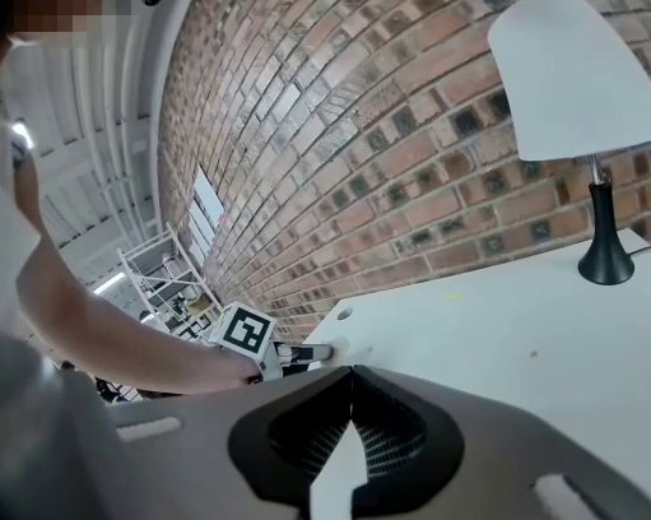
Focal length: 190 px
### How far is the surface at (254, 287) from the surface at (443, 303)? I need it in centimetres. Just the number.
107.1

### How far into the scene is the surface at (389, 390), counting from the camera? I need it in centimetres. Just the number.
7.0

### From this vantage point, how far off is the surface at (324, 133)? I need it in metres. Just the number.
0.429

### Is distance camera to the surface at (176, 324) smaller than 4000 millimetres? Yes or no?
Yes.

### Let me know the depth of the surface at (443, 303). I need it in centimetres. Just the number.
32.6

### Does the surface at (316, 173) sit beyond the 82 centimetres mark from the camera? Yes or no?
No.

